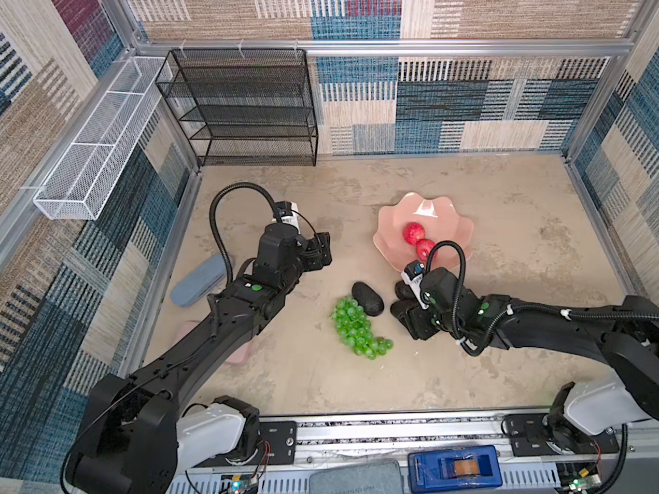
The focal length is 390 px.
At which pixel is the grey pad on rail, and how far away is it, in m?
(385, 477), 0.688 m
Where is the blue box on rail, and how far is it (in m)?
(476, 467), 0.673 m
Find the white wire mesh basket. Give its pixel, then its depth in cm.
(76, 184), 71.8 cm
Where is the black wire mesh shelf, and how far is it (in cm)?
(239, 107), 112.3 cm
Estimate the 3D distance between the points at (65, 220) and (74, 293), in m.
0.147
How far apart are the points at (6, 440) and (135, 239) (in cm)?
44.1
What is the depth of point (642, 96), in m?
0.943
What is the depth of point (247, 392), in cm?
81.4
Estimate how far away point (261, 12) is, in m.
0.911
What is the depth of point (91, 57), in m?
0.824
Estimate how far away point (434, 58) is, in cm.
102.2
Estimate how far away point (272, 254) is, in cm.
63.5
